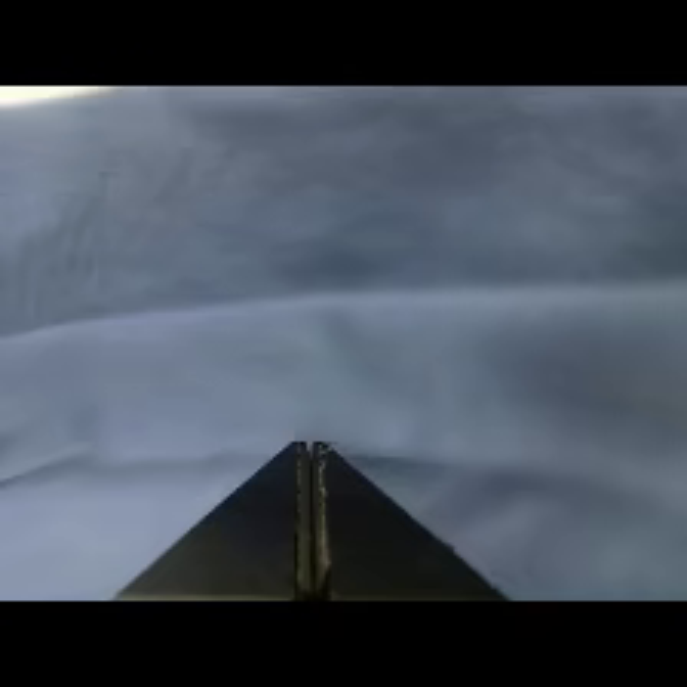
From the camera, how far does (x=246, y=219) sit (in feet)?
0.760

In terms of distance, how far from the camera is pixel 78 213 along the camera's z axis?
207 mm

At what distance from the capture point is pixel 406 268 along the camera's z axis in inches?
10.41

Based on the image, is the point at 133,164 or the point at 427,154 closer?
the point at 133,164

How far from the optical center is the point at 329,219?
9.69 inches

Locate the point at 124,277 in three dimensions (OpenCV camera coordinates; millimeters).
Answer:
(-57, -23, 216)

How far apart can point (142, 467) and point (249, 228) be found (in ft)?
0.269

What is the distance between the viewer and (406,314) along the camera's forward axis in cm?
26.7

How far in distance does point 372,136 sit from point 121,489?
0.141m

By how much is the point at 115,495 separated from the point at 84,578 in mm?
27

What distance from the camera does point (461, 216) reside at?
272mm

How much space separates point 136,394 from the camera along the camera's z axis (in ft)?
0.735

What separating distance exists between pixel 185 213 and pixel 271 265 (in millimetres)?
33

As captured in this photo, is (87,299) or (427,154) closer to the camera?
(87,299)

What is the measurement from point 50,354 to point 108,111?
0.070 m

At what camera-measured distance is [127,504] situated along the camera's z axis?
22.9cm

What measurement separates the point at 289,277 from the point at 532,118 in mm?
118

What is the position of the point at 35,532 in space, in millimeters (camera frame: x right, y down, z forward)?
(-83, 52, 216)

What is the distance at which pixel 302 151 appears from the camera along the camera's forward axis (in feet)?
0.776

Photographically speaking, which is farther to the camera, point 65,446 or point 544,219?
point 544,219

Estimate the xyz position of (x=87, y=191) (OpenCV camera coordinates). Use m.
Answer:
(-0.065, -0.046, 0.207)
